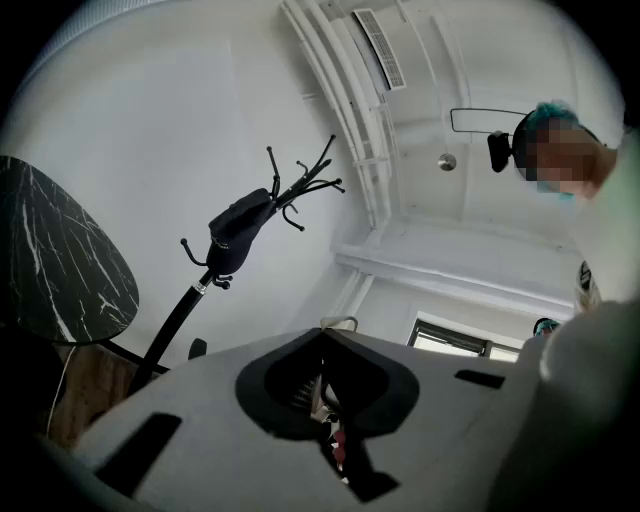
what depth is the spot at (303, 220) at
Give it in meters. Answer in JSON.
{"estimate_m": 1.477}
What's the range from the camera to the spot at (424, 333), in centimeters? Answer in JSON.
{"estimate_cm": 139.4}
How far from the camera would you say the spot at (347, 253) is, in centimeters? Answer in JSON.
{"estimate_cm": 182.0}
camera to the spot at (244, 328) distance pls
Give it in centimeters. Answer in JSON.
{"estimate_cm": 115.0}
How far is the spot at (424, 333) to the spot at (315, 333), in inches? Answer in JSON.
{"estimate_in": 76.4}
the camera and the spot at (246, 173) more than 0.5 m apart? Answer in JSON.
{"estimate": true}
